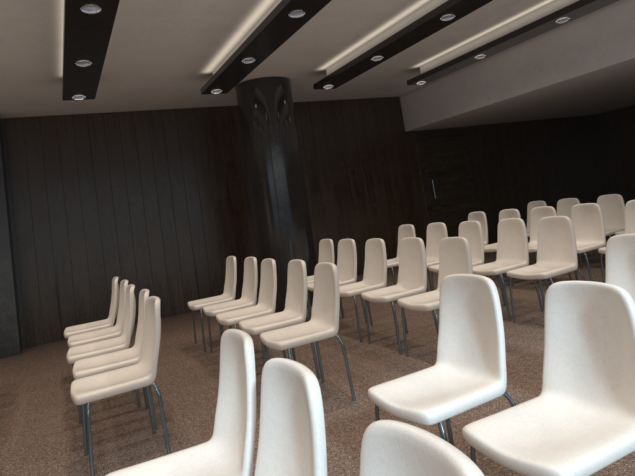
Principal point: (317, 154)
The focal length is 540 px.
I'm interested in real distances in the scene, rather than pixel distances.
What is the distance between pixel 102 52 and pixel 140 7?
614mm

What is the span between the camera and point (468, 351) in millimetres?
2522

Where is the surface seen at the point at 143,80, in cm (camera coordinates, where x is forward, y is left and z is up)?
(674, 216, 91)

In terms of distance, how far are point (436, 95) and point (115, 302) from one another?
20.8 feet

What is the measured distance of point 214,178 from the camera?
344 inches

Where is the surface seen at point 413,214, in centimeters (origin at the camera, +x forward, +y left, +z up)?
(1026, -182, -113)

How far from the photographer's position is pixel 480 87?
28.0 ft

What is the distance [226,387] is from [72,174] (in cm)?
658

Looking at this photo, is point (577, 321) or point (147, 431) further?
point (147, 431)

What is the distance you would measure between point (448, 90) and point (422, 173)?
1.92 metres

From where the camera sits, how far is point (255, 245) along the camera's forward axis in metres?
8.85

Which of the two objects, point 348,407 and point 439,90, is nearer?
point 348,407

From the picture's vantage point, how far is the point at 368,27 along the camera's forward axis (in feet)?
19.5

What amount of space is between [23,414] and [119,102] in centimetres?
434

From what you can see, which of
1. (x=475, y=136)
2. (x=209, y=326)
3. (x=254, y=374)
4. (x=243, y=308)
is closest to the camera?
(x=254, y=374)

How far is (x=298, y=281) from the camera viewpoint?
4.54 m

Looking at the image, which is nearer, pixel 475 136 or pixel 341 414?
pixel 341 414

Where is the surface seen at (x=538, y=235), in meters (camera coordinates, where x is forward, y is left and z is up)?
(5.16, -2.10, -0.78)

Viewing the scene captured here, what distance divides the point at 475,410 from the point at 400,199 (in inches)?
278

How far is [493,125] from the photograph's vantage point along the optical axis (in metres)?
11.4

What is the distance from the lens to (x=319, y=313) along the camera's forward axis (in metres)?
4.01

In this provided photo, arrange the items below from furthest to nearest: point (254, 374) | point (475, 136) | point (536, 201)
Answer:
point (475, 136) → point (536, 201) → point (254, 374)

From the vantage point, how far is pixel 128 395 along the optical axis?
4.50 meters
